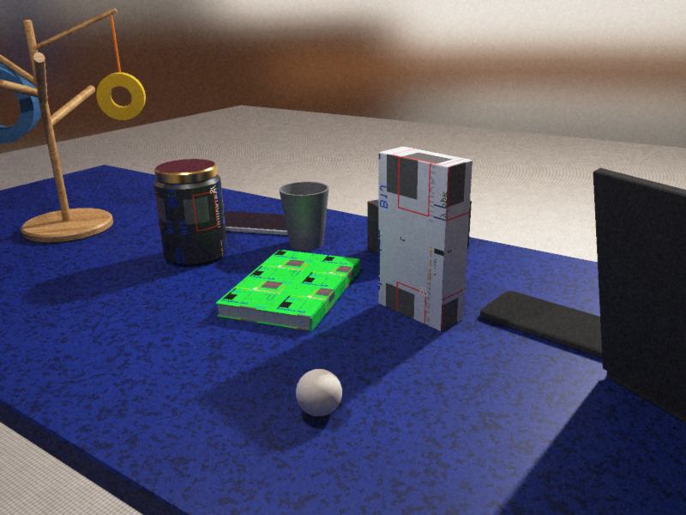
Camera-to-book at (290, 290) range in cm? Just the number.

73

Give the depth of the box at (424, 234) relative to the camera. Report lengths in cm. Just the number.

64

Which sits closer to the camera, the jar at (190, 211) or the ball at (319, 392), in this frame?

ball

